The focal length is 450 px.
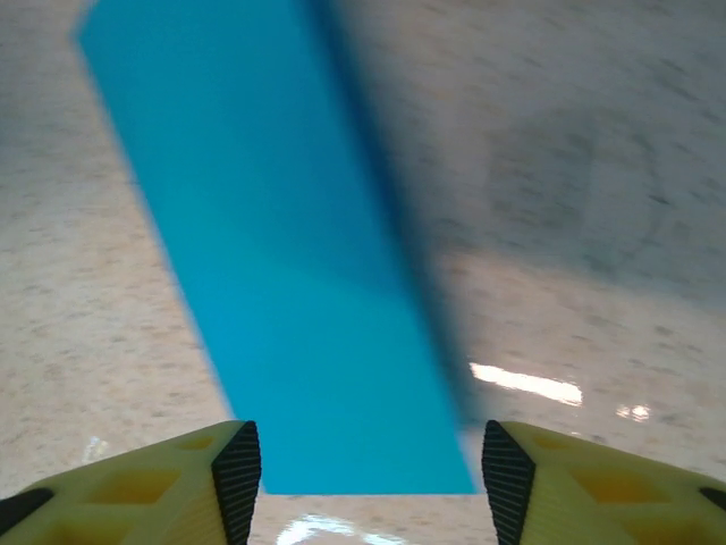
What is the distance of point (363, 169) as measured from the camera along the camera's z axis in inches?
5.73

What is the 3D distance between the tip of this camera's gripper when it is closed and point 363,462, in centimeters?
8.8

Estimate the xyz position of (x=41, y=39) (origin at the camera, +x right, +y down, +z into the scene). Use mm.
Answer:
(-132, -97, 179)

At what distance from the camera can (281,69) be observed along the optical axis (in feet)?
0.479

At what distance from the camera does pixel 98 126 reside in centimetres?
18.0

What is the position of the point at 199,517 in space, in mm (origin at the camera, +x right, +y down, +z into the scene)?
(-24, 34, 63)

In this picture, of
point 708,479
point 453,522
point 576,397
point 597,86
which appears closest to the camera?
point 708,479

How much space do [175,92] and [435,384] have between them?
141 millimetres

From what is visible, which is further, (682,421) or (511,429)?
(682,421)

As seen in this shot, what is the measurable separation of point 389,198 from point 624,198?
68 mm

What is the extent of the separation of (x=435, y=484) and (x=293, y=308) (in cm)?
8.5

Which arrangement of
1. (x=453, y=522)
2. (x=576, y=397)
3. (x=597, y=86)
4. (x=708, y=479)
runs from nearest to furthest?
(x=708, y=479) → (x=597, y=86) → (x=576, y=397) → (x=453, y=522)

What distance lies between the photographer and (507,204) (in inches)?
5.28

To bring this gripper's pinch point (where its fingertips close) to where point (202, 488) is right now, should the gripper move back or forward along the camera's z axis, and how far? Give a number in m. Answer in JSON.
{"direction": "back", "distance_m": 0.029}

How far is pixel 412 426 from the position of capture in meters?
0.162

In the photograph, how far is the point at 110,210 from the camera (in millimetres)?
189

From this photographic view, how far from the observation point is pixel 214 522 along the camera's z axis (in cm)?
6.9

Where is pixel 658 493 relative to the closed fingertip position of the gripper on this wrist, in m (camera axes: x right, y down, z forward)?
(0.039, -0.005, -0.032)

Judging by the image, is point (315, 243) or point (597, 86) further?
point (315, 243)

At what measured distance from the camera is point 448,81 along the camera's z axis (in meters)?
0.131

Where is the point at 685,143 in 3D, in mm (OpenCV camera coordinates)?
(84, -35, 115)

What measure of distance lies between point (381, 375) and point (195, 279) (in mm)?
84

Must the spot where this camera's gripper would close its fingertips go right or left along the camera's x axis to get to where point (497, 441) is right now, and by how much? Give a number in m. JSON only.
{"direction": "right", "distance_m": 0.024}

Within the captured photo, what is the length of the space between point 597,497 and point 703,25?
0.375 ft

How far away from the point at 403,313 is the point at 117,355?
0.145m

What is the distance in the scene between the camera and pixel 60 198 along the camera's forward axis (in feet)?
0.646
